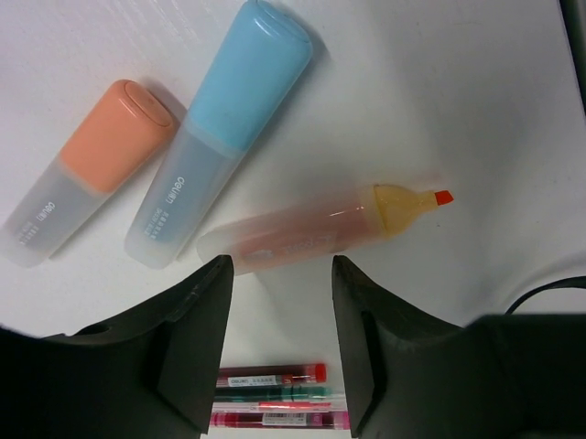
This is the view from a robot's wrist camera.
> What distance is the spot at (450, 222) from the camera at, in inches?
~5.7 in
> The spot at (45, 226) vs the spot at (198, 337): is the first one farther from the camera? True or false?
true
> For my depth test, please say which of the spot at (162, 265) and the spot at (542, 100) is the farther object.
the spot at (162, 265)
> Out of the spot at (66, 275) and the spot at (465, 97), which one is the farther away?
the spot at (66, 275)
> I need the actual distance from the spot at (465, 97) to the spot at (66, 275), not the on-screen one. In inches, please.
~8.1 in
